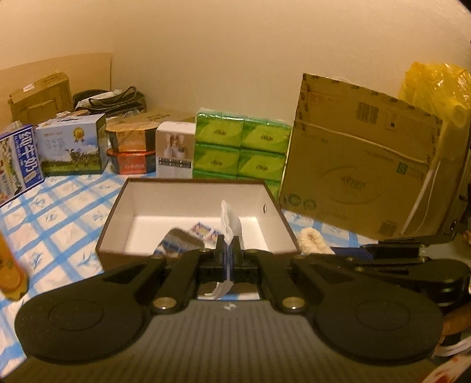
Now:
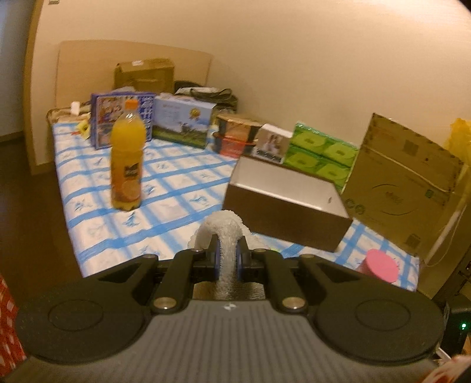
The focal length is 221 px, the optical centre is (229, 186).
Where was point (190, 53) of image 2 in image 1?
[86, 58]
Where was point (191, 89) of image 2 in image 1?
[90, 99]
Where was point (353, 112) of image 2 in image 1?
[278, 78]
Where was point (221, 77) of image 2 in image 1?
[124, 75]
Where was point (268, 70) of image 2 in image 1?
[172, 54]
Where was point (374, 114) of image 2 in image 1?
[305, 75]
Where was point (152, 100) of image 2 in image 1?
[31, 134]
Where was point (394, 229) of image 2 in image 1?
[360, 220]
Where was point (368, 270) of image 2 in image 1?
hidden
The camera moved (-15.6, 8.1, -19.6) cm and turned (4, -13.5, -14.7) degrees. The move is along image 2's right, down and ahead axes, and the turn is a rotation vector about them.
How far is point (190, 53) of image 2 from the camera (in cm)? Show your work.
Same point in image 1: (86, 58)
Lens distortion: too large to triangulate
Estimated depth ≈ 164.4 cm
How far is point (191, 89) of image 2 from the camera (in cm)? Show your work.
Same point in image 1: (90, 99)
Lens distortion: too large to triangulate
Estimated depth ≈ 148.7 cm
